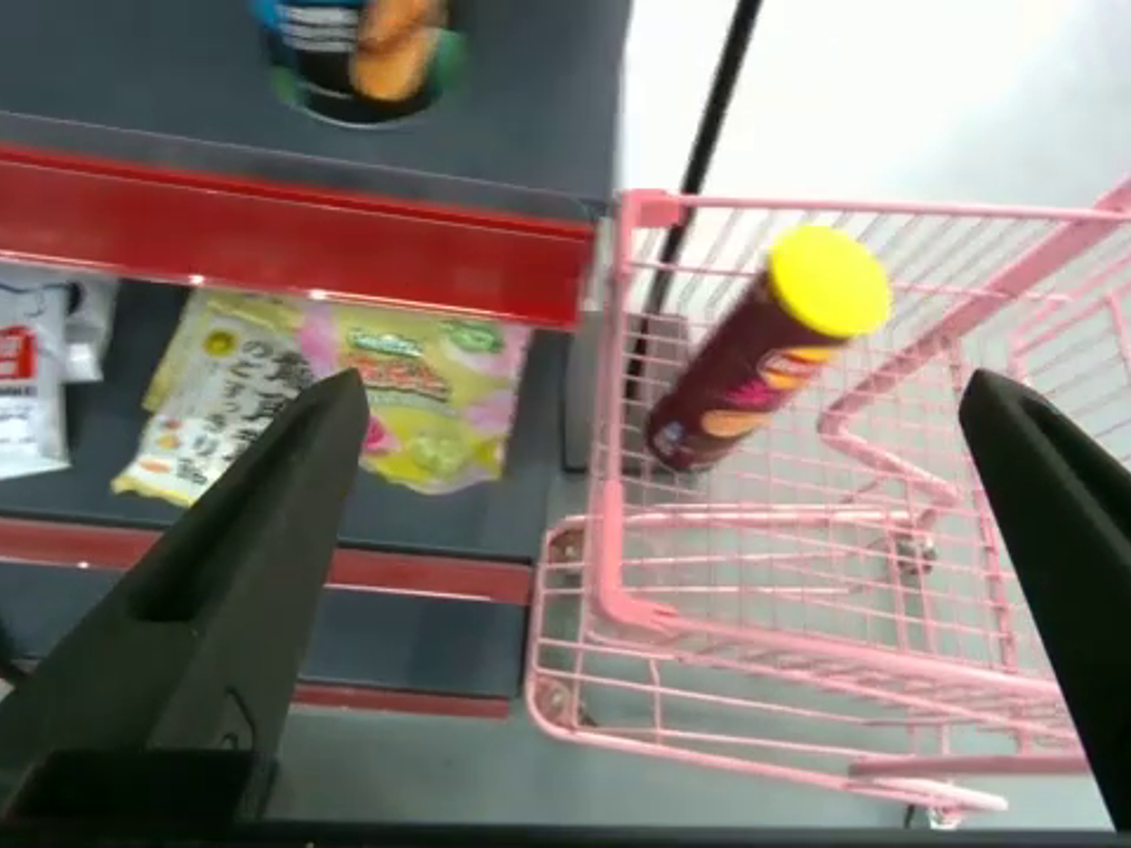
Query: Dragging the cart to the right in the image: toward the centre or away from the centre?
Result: Away from the centre
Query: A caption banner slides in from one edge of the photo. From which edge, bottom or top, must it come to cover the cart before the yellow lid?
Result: Bottom
